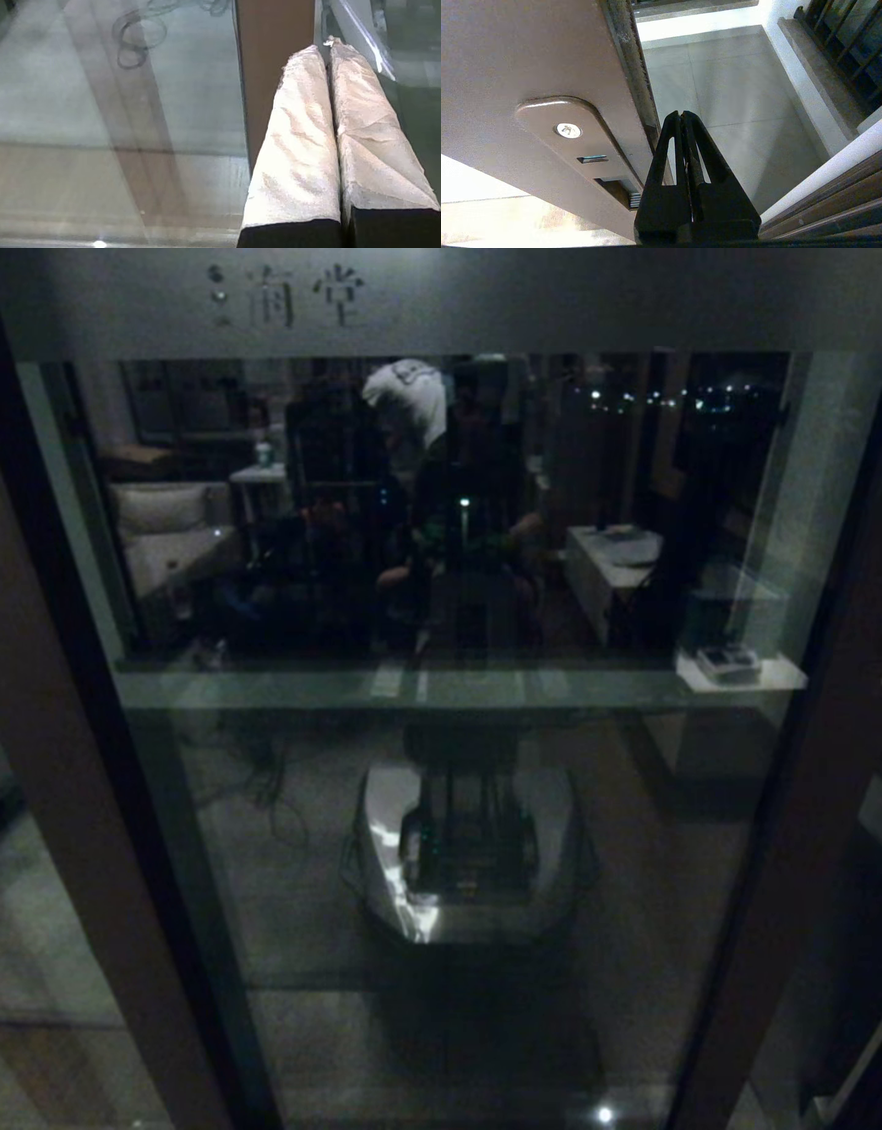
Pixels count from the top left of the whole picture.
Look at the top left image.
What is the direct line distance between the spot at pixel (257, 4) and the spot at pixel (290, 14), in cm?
Close to 3.3 centimeters.
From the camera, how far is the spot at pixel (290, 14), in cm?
43.3 centimeters.
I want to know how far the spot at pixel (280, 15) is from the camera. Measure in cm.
It's 43.7 centimeters away.
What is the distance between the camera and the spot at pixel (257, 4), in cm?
It's about 42.8 centimeters away.
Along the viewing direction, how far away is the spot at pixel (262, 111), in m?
The camera is 0.570 meters from the spot at pixel (262, 111).
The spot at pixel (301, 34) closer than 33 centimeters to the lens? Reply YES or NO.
NO
